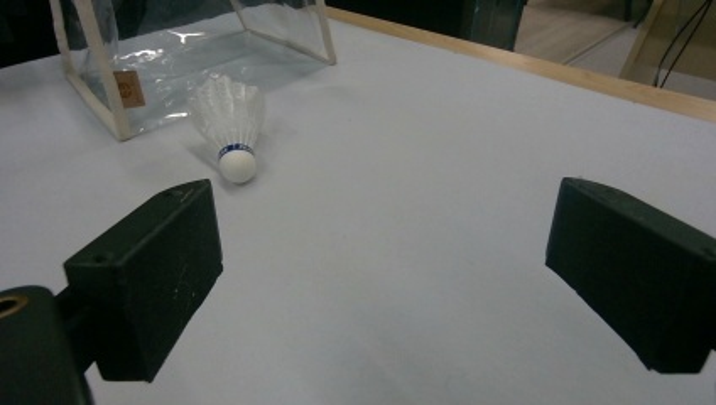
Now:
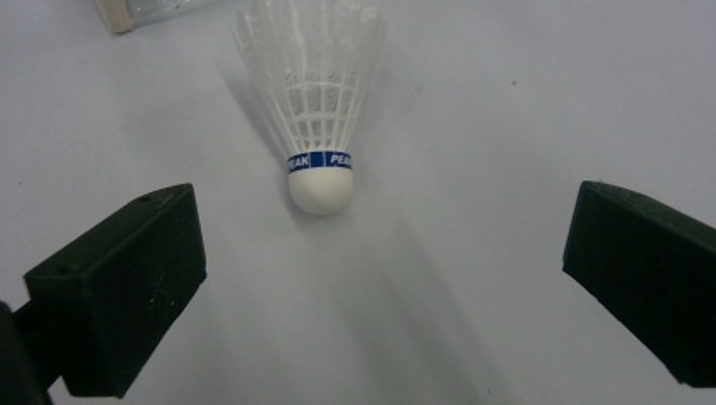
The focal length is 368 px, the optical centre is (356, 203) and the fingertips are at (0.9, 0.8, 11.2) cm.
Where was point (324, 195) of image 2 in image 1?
[239, 164]
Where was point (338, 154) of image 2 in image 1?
[244, 145]
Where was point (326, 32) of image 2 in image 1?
[229, 94]
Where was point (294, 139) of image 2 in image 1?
[220, 144]
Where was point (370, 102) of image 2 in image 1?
[268, 140]
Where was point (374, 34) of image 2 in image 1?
[256, 96]
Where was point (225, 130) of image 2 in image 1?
[186, 165]
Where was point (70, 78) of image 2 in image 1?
[93, 162]
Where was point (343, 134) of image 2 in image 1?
[246, 137]
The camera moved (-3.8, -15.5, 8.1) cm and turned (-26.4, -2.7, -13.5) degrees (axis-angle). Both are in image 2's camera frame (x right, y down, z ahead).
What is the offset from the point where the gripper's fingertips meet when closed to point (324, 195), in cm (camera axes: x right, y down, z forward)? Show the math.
Same point in image 1: (239, 164)
Lens distortion: small
Corrected for the turn = (239, 164) rotated by (26.4, 2.7, 13.5) degrees = (274, -59)
Disparity in y = -59 - 195 = -254 px
Pixels from centre = -59 - 203 = -262 px
Depth = (focal length * move down - pixels from centre * move ahead) / disparity = (368 * (-15.5) - (-262) * 8.1) / (-254) = (-5704 - (-2122.2)) / (-254) = -3581.8 / (-254) = 14.1 cm
Right of the camera = (x - centre x) * depth / focal length = (324 - 356) * 14.1 / 368 = -1.2 cm
Down from the camera = (y - centre y) * depth / focal length = (195 - 203) * 14.1 / 368 = -0.3 cm
From the fingertips = (right, down, depth) - fingertips = (-1.2, -0.3, 14.1) - (0.9, 0.8, 11.2) = (-2.1, -1.1, 2.9) cm
Between the fingers? no
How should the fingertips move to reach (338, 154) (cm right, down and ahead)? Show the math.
Same point in image 1: (244, 145)
Lens distortion: small
Corrected for the turn = (244, 145) rotated by (26.4, 2.7, 13.5) degrees = (283, -85)
Disparity in y = -85 - 154 = -239 px
Pixels from centre = -85 - 203 = -288 px
Depth = (focal length * move down - pixels from centre * move ahead) / disparity = (368 * (-15.5) - (-288) * 8.1) / (-239) = (-5704 - (-2332.8)) / (-239) = -3371.2 / (-239) = 14.1 cm
Right of the camera = (x - centre x) * depth / focal length = (338 - 356) * 14.1 / 368 = -0.7 cm
Down from the camera = (y - centre y) * depth / focal length = (154 - 203) * 14.1 / 368 = -1.9 cm
From the fingertips = (right, down, depth) - fingertips = (-0.7, -1.9, 14.1) - (0.9, 0.8, 11.2) = (-1.6, -2.7, 2.9) cm
Between the fingers? no
